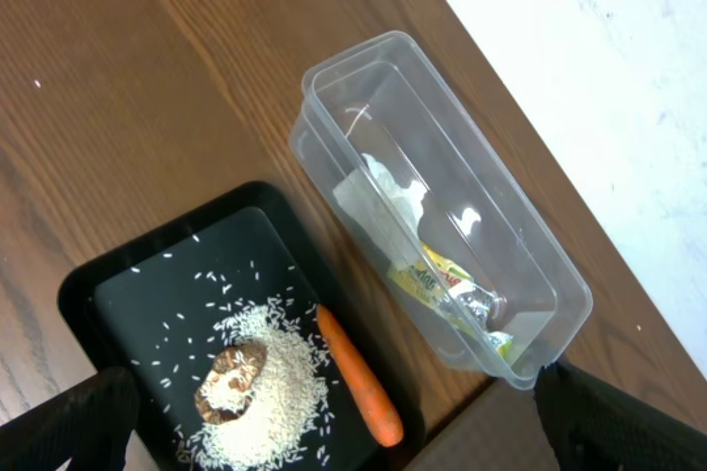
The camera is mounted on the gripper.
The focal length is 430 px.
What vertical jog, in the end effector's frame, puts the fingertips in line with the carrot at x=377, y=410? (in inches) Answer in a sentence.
In the gripper's own frame, the vertical correction needed to align with the carrot at x=377, y=410 is 8.9 inches down.

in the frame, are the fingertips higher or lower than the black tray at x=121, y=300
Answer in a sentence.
In the frame, the fingertips appear lower than the black tray at x=121, y=300.

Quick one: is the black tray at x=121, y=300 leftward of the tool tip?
yep

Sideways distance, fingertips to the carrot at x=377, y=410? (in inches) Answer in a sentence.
Measured left/right from the fingertips, the carrot at x=377, y=410 sits 1.4 inches right.

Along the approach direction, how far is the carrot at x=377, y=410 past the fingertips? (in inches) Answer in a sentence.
Along the tool axis, the carrot at x=377, y=410 sits beyond the tool tip by 7.6 inches.

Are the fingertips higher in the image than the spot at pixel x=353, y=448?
Yep.

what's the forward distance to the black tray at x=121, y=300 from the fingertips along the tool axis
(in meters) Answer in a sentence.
Moving straight along its axis, the tool tip reaches the level of the black tray at x=121, y=300 after 0.212 meters.

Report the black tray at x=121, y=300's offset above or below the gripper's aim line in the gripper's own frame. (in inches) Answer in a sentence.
In the gripper's own frame, the vertical correction needed to align with the black tray at x=121, y=300 is 4.9 inches down.

